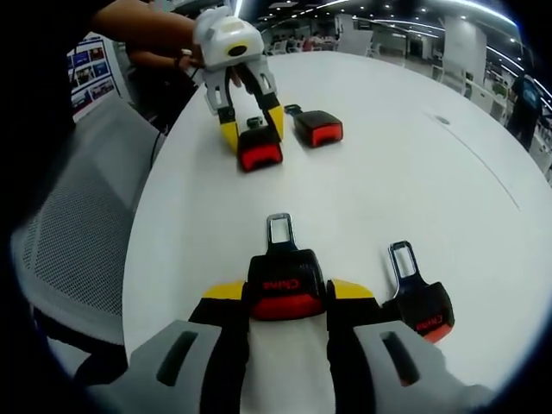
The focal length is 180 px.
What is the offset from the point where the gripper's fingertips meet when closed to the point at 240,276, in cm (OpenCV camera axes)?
(-3.7, -0.4, 0.6)

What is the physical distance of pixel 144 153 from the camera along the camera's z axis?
0.299 meters

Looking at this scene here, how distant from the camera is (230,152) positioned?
0.249 m

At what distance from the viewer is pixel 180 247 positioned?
0.512ft

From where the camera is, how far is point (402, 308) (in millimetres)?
83

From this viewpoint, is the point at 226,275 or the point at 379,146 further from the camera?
the point at 379,146

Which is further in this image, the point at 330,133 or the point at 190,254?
the point at 330,133

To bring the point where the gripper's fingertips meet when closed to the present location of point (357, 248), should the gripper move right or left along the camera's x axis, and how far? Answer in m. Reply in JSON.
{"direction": "right", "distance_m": 0.055}

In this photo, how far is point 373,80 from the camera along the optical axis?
0.451 meters

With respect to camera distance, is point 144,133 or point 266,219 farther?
point 144,133

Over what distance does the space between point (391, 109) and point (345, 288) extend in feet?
1.213

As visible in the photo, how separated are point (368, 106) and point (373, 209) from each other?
26.8cm

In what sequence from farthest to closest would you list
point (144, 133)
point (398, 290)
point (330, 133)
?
point (144, 133)
point (330, 133)
point (398, 290)

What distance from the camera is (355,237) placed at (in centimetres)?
13.8

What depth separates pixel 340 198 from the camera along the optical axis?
166 mm

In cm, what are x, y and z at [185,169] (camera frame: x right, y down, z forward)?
(-14.4, -5.0, 24.3)

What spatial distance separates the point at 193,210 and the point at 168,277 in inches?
3.09

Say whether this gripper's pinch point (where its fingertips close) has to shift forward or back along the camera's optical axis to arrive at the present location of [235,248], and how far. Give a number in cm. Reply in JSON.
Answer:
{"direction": "forward", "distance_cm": 2.3}

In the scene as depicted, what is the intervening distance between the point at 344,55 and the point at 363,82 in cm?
84.1

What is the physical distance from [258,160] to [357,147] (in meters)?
0.128

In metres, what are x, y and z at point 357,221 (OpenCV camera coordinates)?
(0.065, 0.016, 0.147)

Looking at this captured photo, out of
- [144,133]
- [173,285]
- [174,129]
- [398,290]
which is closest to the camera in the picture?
[398,290]

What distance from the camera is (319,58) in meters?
0.856

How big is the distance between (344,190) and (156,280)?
8.14 inches

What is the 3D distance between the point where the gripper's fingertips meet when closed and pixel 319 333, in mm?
44

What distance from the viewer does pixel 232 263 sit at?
140mm

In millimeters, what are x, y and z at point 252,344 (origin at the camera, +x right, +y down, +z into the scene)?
(-20, 97, 96)
